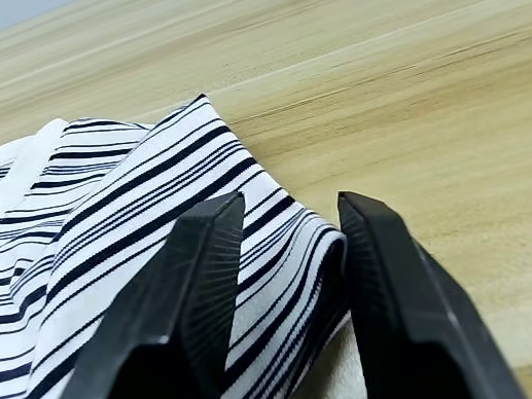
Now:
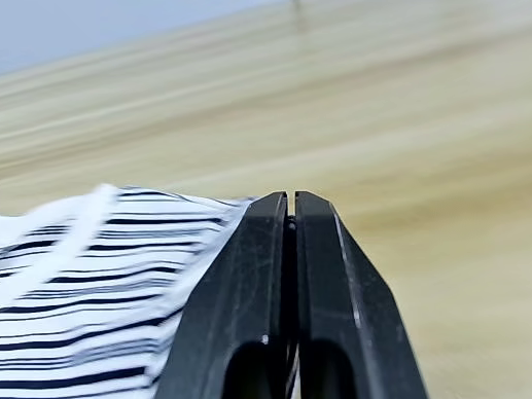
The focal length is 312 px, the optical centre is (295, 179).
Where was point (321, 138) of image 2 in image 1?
[313, 49]
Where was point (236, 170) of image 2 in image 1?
[218, 92]
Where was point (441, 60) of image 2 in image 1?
out of view
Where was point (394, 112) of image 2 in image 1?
[396, 12]
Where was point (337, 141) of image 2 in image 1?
[330, 50]
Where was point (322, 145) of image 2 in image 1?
[314, 56]
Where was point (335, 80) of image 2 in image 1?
out of view
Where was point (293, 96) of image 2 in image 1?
[280, 13]
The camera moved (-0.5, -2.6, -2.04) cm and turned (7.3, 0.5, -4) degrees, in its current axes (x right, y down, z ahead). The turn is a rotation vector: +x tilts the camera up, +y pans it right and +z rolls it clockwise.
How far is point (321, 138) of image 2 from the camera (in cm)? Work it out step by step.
In image 1: (313, 49)
Lens distortion: small
With the camera's turn undone = (313, 49) rotated by (-7.3, -0.5, 4) degrees = (317, 95)
Shift in y = 95 - 138 = -43 px
Pixels from centre = 95 - 179 = -84 px
Depth = (focal length · move down - pixels from centre · move ahead) / shift = (312 · (-2.6) - (-84) · (-2.04)) / (-43) = (-811.2 - 171.36) / (-43) = -982.56 / (-43) = 22.9 cm
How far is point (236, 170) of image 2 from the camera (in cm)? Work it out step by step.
In image 1: (218, 92)
Lens distortion: small
With the camera's turn undone = (218, 92) rotated by (-7.3, -0.5, 4) degrees = (222, 128)
Shift in y = 128 - 170 = -42 px
Pixels from centre = 128 - 179 = -51 px
Depth = (focal length · move down - pixels from centre · move ahead) / shift = (312 · (-2.6) - (-51) · (-2.04)) / (-42) = (-811.2 - 104.04) / (-42) = -915.24 / (-42) = 21.8 cm
